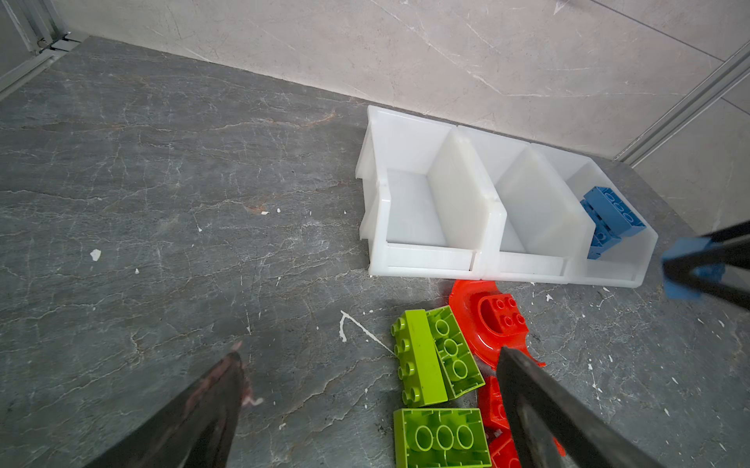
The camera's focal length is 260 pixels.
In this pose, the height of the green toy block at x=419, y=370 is 3.3 centimetres.
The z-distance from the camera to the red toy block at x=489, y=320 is 26.1 centimetres.
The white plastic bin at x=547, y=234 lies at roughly 32.3 centimetres from the camera.
